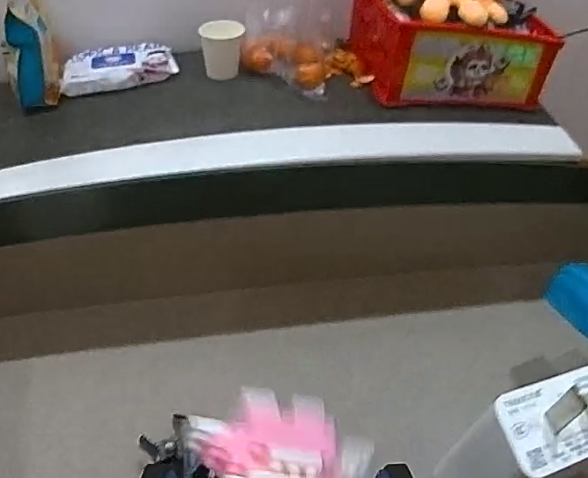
> Give the depth of the spot at <343, 293> relative to the camera. In inches, please. Roughly is fine. Answer in JSON.
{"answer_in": 8}
> Quick one: the spot at <46, 467> nearer the lens than the spot at <96, 359>? Answer in JSON.
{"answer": true}
> Checking: how far is the spot at <306, 279> from the spot at <96, 359> in inches? Roughly is fine. Answer in JSON.
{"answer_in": 3}
> camera to the spot at <269, 324> distance pls
In inches, please. Roughly is fine. Answer in JSON.
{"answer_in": 7}
> What's the depth to the spot at <268, 332> in inches? Roughly is fine. Answer in JSON.
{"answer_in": 7}
> What's the range from the camera to the spot at <427, 236> in inches? Roughly is fine. Answer in JSON.
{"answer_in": 8}
> Tell me how far it is between the spot at <268, 332> and the spot at <46, 467>. In inches, please. Roughly is fine. Answer in JSON.
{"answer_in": 3}
